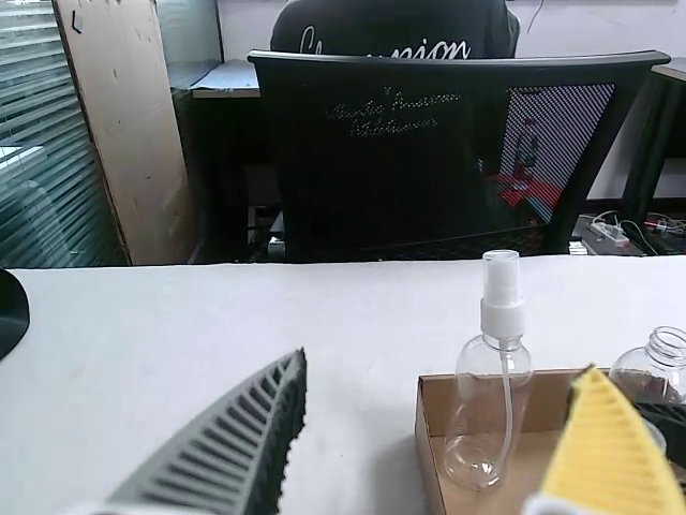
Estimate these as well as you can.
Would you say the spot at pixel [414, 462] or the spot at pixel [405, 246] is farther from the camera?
spot at pixel [405, 246]
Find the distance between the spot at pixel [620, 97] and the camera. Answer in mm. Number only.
656
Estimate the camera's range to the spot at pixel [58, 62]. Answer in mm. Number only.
863
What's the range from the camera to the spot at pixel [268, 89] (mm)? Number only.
649
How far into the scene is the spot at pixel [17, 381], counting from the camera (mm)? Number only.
449
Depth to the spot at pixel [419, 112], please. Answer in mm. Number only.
666
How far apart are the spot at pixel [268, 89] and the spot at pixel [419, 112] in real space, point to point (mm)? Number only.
206
